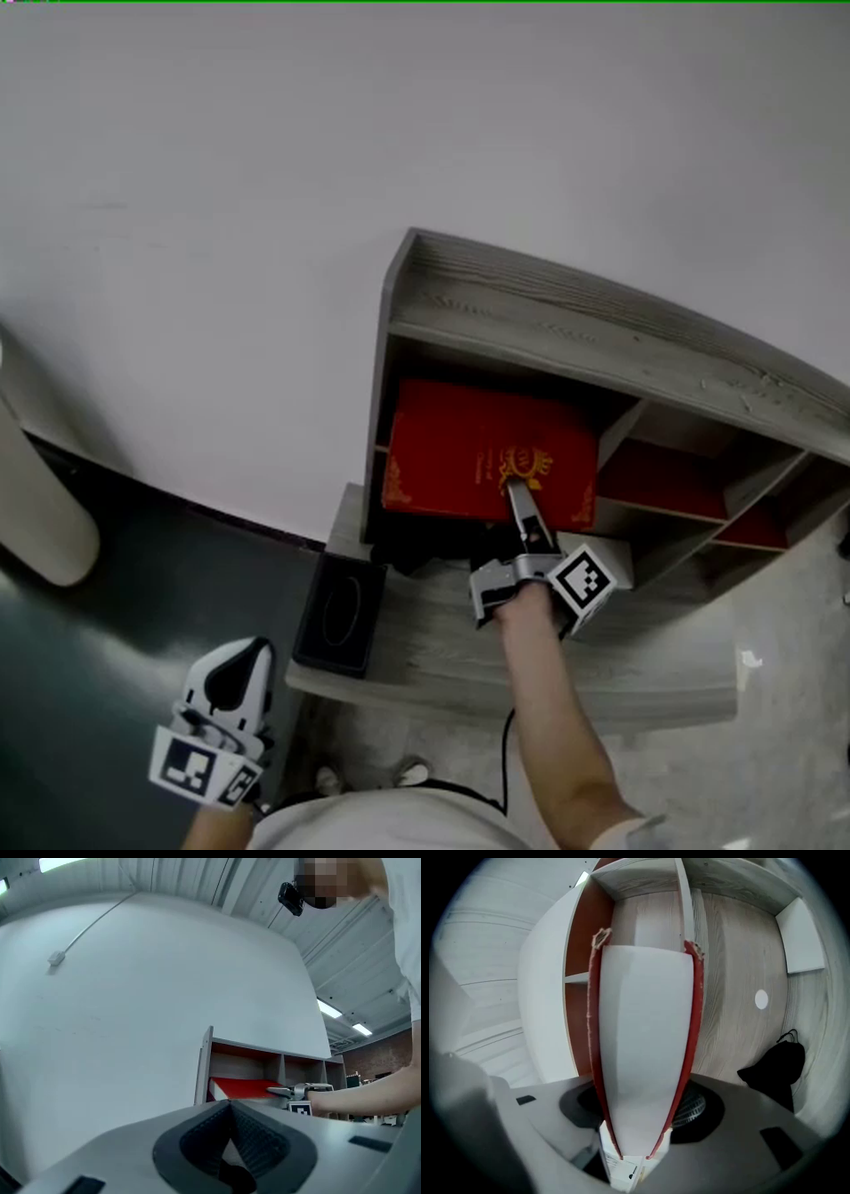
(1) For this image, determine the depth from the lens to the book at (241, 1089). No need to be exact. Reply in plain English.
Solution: From where the picture was taken, the book at (241, 1089) is about 0.37 m away.
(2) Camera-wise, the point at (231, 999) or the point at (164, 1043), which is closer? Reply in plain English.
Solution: Depth-wise, of the point at (231, 999) and the point at (164, 1043), the nearer is the point at (164, 1043).
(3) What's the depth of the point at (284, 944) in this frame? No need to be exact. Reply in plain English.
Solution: In this image, the depth of the point at (284, 944) is roughly 1.28 m.
